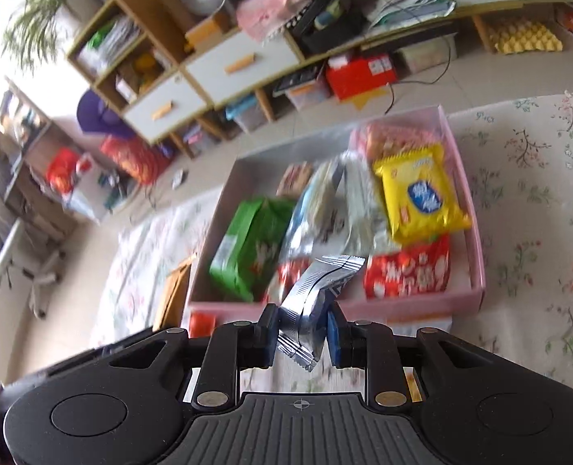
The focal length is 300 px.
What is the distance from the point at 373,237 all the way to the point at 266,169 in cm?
18.4

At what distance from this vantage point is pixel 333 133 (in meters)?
0.315

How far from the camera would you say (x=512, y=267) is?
0.184m

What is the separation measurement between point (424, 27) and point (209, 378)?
102.5 cm

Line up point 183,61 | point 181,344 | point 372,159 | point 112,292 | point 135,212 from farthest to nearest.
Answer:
point 135,212
point 183,61
point 112,292
point 372,159
point 181,344

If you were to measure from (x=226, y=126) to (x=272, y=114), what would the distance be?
0.229m

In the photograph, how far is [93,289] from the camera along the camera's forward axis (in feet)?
4.277

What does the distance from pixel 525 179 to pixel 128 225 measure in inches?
61.42

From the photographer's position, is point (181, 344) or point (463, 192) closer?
point (181, 344)

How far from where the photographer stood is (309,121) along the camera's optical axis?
1.022 metres

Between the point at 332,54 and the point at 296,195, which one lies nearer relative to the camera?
the point at 296,195

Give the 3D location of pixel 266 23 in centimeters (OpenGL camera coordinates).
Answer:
(-7.0, 64.0, -77.0)

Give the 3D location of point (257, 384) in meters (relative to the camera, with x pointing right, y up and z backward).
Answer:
(-0.027, -0.133, -0.243)

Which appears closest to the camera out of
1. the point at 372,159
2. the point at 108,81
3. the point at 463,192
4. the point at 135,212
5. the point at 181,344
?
the point at 181,344

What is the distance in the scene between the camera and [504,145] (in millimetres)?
238

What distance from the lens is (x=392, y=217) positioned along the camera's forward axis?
223 millimetres

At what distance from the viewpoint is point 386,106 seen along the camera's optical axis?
85.4 centimetres

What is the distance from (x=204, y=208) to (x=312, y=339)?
0.339 m

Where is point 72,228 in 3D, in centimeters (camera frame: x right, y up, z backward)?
(-173.5, 3.6, -202.6)

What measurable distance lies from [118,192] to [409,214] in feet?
5.810

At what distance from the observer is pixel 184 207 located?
0.456m

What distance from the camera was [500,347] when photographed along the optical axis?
0.530ft

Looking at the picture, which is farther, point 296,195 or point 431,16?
point 431,16
